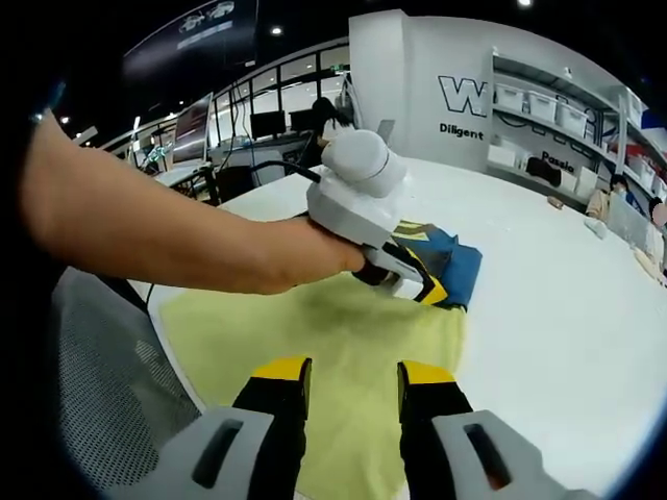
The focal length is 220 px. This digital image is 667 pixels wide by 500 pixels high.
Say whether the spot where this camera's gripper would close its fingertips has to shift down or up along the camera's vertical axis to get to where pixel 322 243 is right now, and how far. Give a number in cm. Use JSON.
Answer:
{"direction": "up", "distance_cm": 6.7}

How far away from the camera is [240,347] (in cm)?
21.0

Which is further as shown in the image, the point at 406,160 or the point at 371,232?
the point at 406,160

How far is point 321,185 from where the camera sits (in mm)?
145

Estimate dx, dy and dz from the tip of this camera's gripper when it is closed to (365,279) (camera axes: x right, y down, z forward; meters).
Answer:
(0.006, -0.038, 0.065)

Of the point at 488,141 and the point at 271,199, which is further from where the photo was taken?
the point at 488,141

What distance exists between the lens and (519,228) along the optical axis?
0.407 meters

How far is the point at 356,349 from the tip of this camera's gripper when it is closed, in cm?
8.9

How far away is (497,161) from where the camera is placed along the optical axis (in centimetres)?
148.1

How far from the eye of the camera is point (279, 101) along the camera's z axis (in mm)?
3497

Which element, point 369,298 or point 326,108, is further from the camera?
point 326,108

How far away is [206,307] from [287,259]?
199 millimetres

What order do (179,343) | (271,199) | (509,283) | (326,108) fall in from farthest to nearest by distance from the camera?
(326,108) > (271,199) > (509,283) > (179,343)

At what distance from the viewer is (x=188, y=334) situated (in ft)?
0.710

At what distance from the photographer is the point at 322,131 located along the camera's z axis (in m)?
1.871

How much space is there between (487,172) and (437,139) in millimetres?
771

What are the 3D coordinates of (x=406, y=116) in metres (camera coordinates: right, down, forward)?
(0.726, -1.700, 2.116)

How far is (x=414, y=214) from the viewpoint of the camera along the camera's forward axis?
0.458 meters

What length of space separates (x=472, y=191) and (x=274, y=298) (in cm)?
67.0

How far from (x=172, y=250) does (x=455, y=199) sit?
0.618 metres

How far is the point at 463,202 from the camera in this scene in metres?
0.520

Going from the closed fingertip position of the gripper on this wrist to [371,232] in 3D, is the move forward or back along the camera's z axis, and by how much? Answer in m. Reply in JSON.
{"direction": "forward", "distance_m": 0.029}

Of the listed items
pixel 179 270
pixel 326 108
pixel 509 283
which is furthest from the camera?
pixel 326 108

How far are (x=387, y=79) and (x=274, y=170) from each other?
1686 mm

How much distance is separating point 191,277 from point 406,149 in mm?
2834

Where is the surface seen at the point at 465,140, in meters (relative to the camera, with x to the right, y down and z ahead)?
(1.394, -1.400, 2.002)

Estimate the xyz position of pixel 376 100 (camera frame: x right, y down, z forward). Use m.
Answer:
(0.371, -1.890, 2.081)
